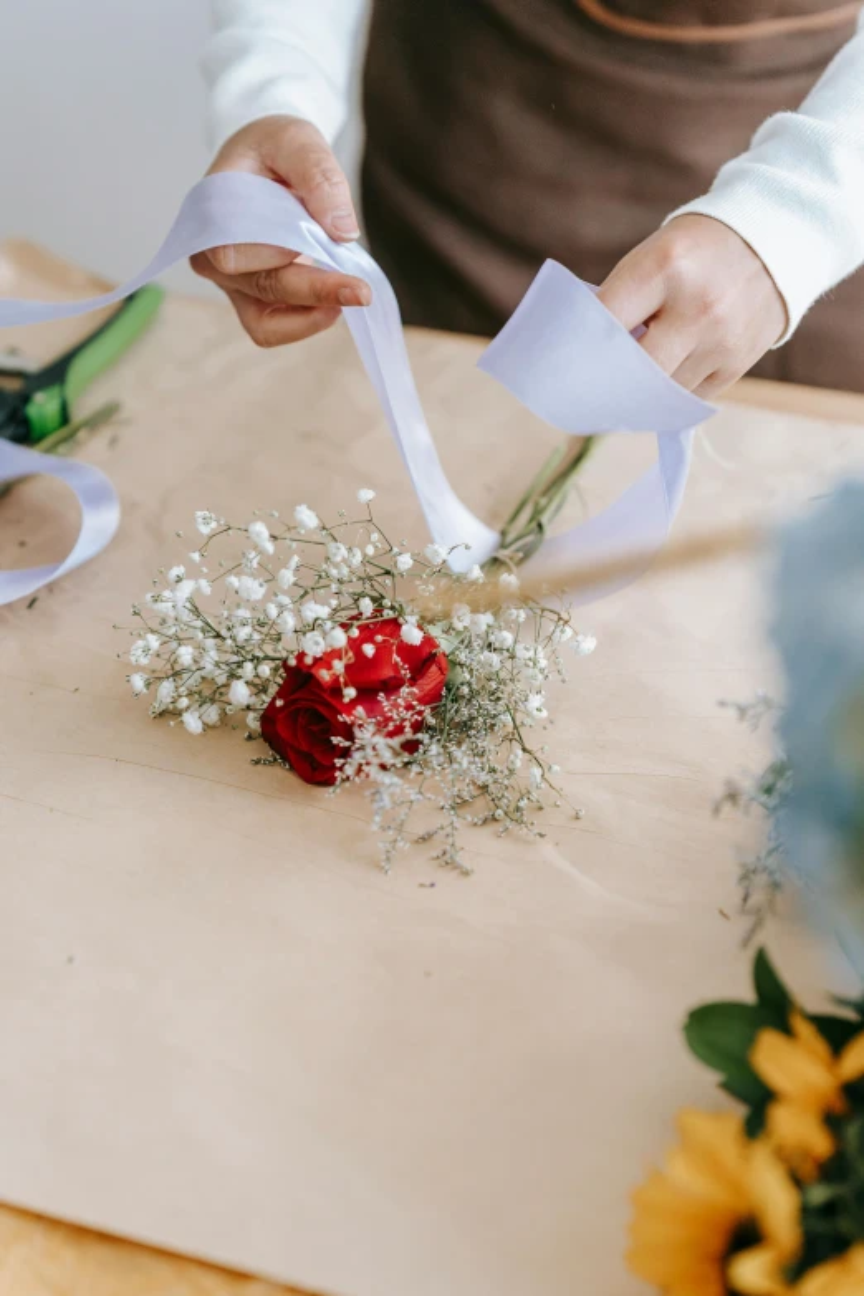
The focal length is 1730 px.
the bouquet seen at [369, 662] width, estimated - 5.7 inches
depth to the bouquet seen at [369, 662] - 22.3 inches
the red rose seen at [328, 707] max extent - 2.6 inches
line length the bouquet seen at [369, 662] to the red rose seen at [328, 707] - 0.8 inches
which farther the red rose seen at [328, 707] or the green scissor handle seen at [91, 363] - the green scissor handle
